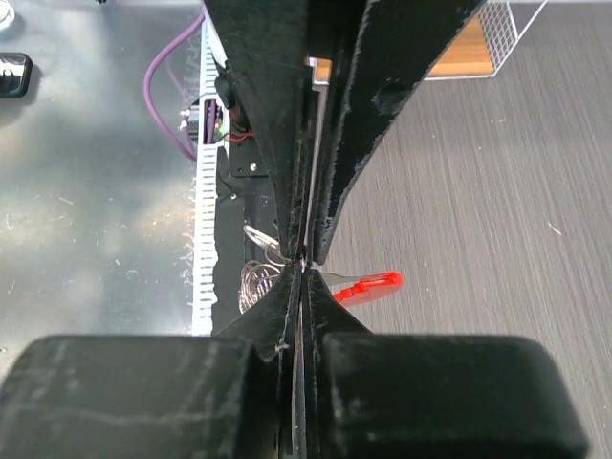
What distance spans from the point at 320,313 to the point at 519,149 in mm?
596

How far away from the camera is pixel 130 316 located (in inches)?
18.74

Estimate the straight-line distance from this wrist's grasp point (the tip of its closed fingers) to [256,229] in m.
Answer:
0.37

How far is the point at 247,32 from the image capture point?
0.08 metres

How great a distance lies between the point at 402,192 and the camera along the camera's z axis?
54.3cm

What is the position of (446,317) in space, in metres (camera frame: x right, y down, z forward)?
(0.183, 0.117, 0.492)

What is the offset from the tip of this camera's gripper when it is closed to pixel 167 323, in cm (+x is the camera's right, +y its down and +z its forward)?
(-17.5, 10.2, 32.6)

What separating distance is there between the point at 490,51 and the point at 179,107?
0.51 meters

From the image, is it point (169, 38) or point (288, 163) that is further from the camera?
point (169, 38)

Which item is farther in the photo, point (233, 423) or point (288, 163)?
point (288, 163)

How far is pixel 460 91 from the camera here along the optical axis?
60.1cm

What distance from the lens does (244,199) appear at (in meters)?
0.53

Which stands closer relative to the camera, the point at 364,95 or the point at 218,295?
the point at 364,95

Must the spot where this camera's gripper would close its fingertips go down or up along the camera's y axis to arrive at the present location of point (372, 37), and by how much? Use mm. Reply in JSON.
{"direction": "up", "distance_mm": 57}

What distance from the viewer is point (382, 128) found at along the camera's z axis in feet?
0.32

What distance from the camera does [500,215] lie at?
0.54 m

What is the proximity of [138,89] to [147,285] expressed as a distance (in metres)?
0.31

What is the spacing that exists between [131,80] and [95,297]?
1.105 ft

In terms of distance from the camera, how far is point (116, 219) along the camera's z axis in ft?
1.68

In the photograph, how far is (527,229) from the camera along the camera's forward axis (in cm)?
53.4

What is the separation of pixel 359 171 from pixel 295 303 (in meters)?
0.04

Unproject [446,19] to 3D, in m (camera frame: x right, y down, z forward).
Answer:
(0.026, -0.039, 0.070)

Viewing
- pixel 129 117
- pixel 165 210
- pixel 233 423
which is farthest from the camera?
pixel 129 117

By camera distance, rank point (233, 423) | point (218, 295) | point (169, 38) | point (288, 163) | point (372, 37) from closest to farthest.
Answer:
1. point (233, 423)
2. point (372, 37)
3. point (288, 163)
4. point (218, 295)
5. point (169, 38)

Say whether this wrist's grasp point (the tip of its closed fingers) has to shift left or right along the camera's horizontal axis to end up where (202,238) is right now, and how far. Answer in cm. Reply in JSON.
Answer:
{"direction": "left", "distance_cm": 14.0}

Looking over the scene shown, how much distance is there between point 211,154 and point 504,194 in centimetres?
43.4

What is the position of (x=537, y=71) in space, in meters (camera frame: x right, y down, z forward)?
(0.386, -0.264, 0.620)
